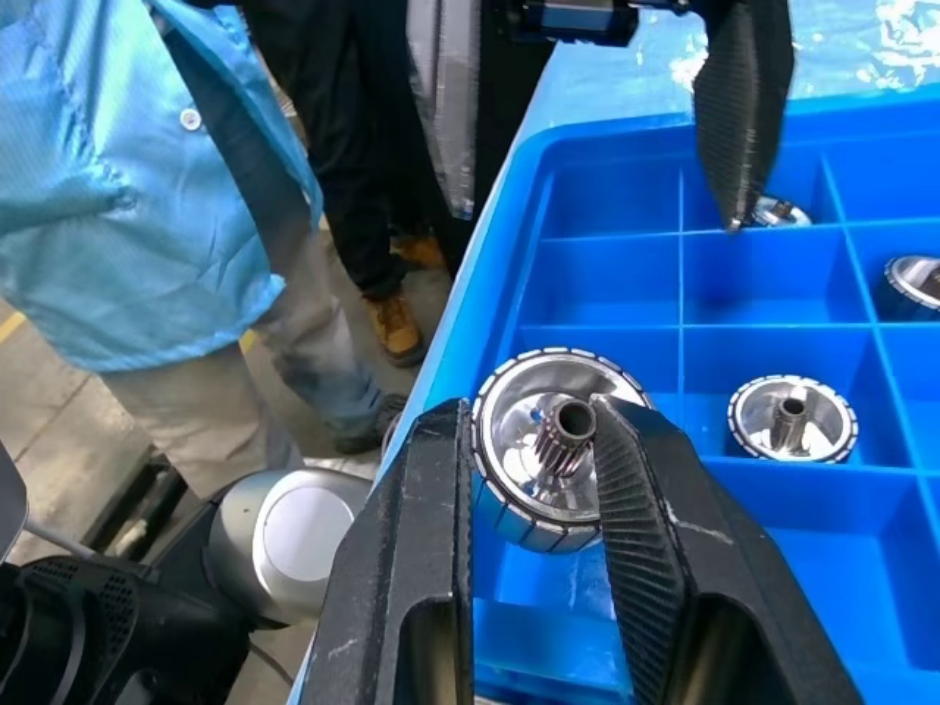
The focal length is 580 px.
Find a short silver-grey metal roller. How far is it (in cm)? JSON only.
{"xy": [550, 448], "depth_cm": 10.3}
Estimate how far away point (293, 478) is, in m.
0.36
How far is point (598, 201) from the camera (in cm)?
25.5
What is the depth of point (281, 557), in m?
0.34
